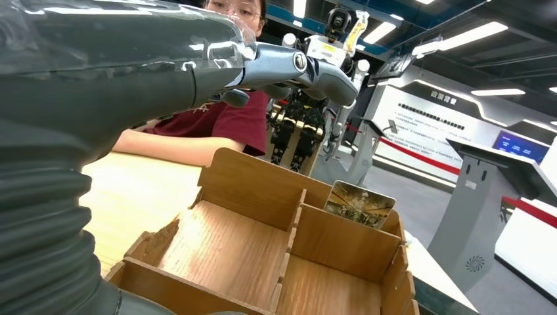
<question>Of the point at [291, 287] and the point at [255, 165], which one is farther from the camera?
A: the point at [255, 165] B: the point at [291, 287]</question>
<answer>A: the point at [255, 165]</answer>
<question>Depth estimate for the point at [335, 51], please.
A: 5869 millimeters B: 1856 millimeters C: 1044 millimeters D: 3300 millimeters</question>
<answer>B: 1856 millimeters</answer>
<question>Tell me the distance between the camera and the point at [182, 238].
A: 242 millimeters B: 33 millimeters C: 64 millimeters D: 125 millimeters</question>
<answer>A: 242 millimeters</answer>
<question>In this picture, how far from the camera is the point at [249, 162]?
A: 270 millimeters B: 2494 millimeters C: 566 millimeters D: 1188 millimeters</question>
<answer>A: 270 millimeters</answer>
